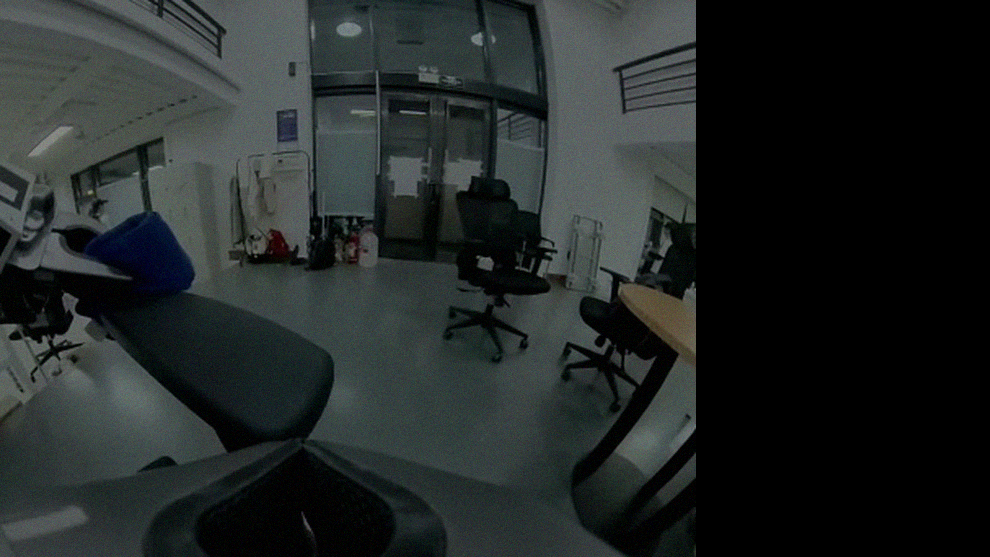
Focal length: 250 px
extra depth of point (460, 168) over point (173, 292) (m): 3.20
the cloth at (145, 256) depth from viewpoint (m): 0.20
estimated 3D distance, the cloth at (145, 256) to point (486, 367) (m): 1.70
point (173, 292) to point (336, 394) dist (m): 1.09
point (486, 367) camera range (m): 1.40
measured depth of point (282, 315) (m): 1.99
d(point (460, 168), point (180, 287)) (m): 4.01
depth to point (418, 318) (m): 2.00
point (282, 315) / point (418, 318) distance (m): 1.12
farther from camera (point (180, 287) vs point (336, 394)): point (336, 394)
